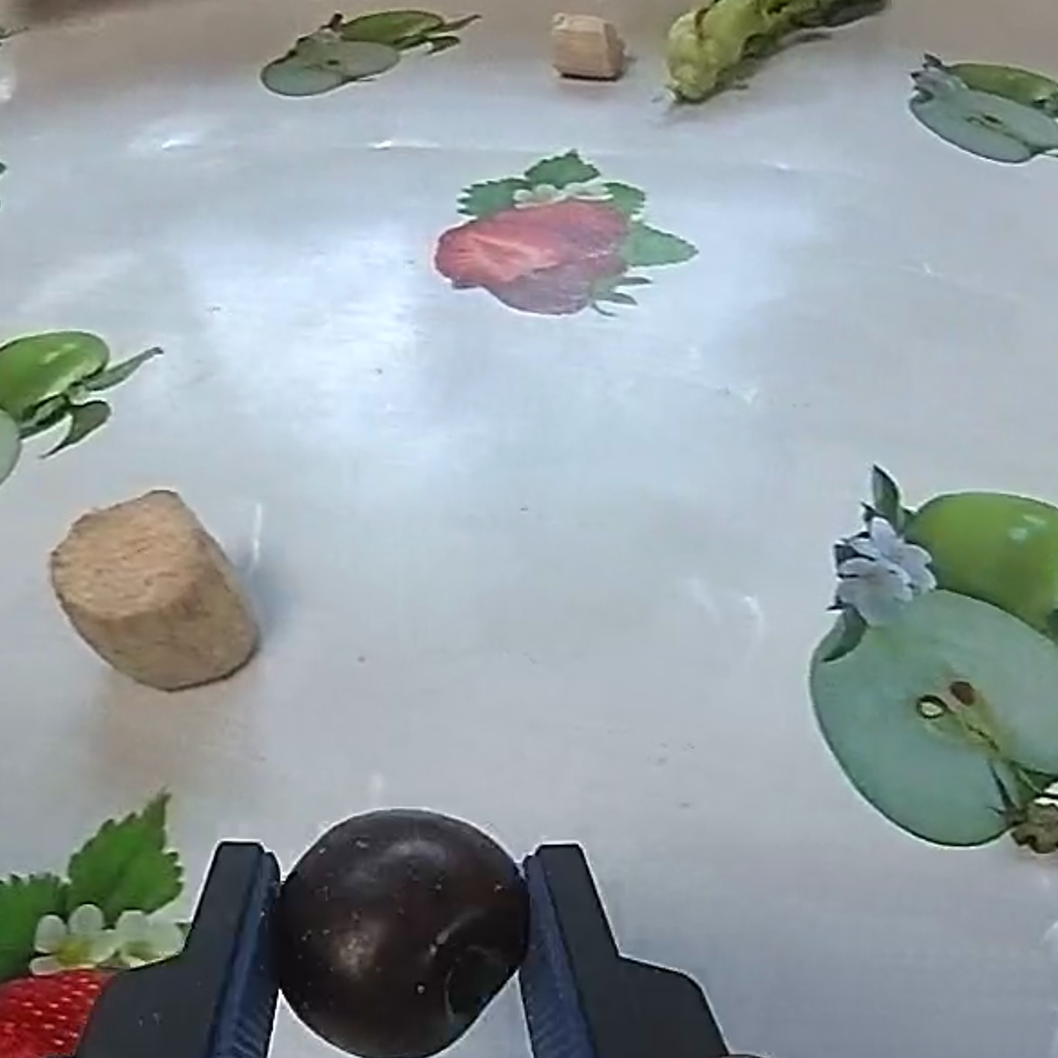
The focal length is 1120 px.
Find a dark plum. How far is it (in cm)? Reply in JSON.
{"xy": [404, 934], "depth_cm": 10.7}
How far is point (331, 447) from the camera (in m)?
0.271
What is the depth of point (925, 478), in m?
0.232
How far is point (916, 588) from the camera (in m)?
0.214
